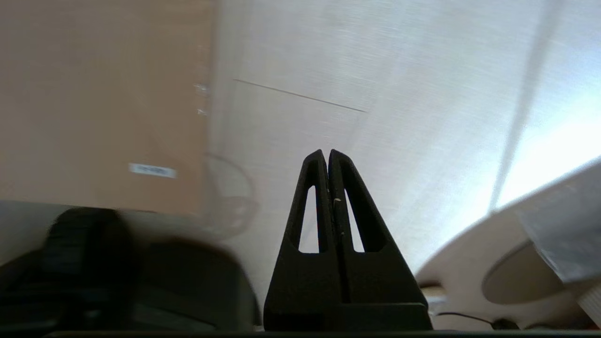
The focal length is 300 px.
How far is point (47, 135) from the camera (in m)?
0.273
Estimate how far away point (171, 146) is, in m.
0.295
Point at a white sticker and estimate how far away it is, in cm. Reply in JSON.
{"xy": [144, 169], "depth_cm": 30.4}
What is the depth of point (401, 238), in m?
0.693
